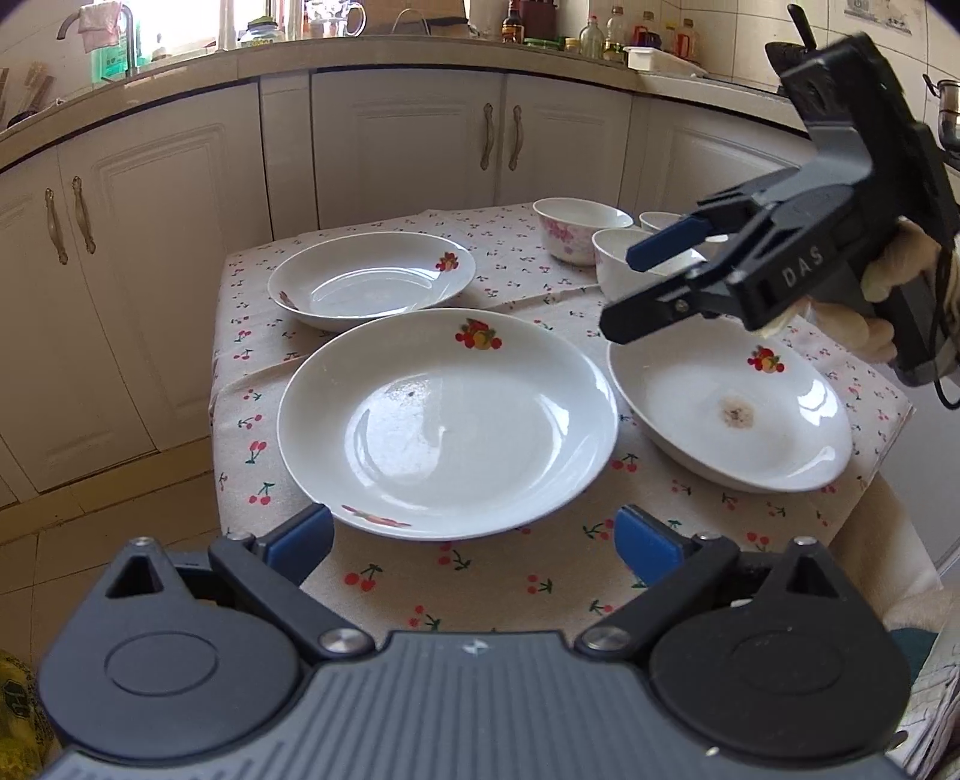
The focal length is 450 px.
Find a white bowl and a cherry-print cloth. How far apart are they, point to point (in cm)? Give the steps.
White bowl: pixel (431, 423), depth ≈ 26.1 cm
Cherry-print cloth: pixel (555, 572), depth ≈ 19.1 cm
Difference across the image ≈ 9.0 cm
Depth difference = 26.1 - 19.1 = 7.0 cm
Distance = √(difference across the image² + depth difference²) = √(9.0² + 7.0²) = 11.4 cm
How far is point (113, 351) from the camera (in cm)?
64.1
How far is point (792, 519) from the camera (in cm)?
20.5
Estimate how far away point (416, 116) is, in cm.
70.0
